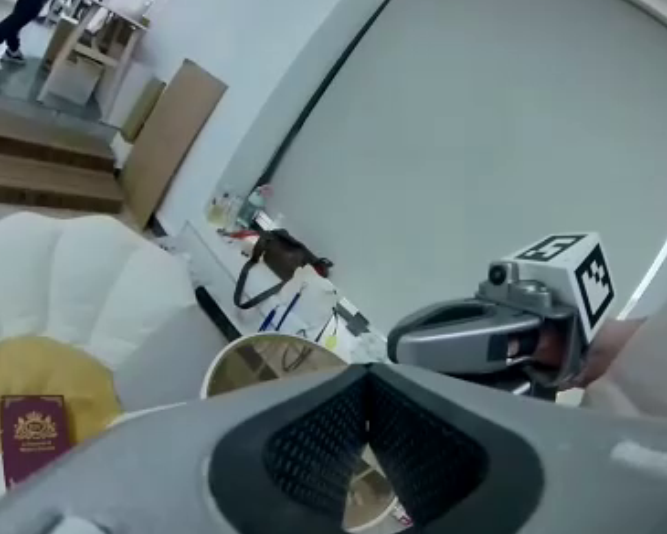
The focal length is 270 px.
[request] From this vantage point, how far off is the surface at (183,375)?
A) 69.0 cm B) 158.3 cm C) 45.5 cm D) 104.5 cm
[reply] A) 69.0 cm
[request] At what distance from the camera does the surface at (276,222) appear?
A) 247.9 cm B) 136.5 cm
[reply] B) 136.5 cm
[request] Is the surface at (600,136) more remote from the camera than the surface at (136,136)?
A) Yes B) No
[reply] B) No
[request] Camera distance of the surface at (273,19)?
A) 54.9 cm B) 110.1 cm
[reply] B) 110.1 cm
